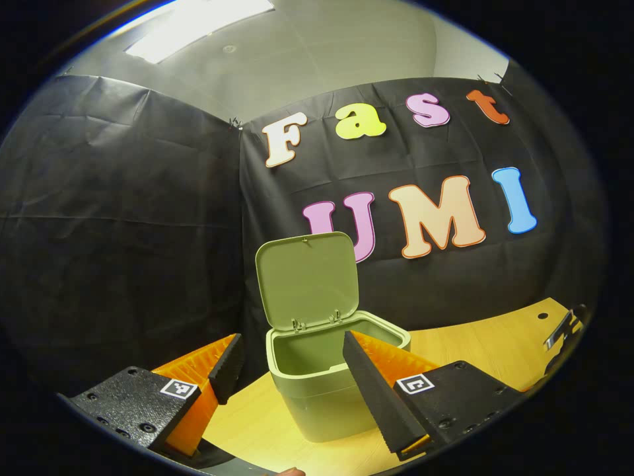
Which sits further from the lens, pixel (x=367, y=251) or the green desktop bin located at (x=324, y=383)? Return JSON. Answer: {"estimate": "pixel (x=367, y=251)"}
whats closer to the camera pixel (x=385, y=313) or pixel (x=324, y=135)
Return JSON. Answer: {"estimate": "pixel (x=385, y=313)"}
Which object has the greater depth, pixel (x=342, y=109) or pixel (x=456, y=192)? Return JSON. Answer: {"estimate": "pixel (x=342, y=109)"}
Between pixel (x=391, y=324) and pixel (x=243, y=132), what's closest to the camera? Return JSON. Answer: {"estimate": "pixel (x=391, y=324)"}
Q: distance between pixel (x=456, y=192) and the green desktop bin located at (x=324, y=383), in cm? Return JSON. Answer: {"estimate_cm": 84.5}
